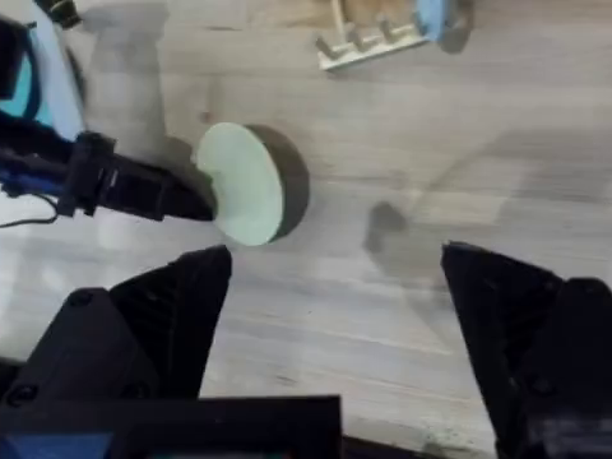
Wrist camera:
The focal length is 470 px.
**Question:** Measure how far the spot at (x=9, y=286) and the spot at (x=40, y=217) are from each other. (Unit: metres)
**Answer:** 0.096 metres.

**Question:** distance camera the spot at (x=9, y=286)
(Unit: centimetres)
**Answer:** 56.1 centimetres.

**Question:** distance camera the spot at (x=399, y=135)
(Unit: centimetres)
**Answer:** 40.3 centimetres.

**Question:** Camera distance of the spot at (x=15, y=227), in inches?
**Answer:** 21.6 inches.

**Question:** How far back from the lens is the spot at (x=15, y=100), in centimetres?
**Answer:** 52.1 centimetres.

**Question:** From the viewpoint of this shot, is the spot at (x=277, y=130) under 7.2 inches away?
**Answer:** No.

